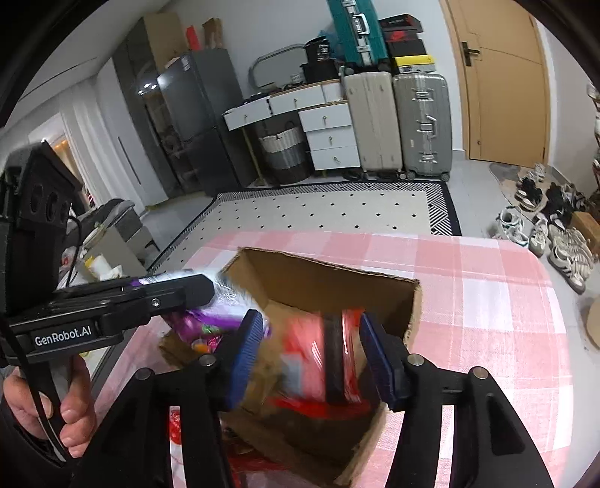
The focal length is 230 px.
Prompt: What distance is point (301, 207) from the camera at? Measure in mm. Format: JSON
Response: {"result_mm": 1444}

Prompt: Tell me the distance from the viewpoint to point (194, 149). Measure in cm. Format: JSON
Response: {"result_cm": 175.9}

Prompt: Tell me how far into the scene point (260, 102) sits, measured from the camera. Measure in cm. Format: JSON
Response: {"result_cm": 133.2}

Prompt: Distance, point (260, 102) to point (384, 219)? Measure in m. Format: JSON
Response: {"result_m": 1.183}

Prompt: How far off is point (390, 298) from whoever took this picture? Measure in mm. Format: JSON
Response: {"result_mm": 185}

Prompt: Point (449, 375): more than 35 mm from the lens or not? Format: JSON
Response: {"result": true}

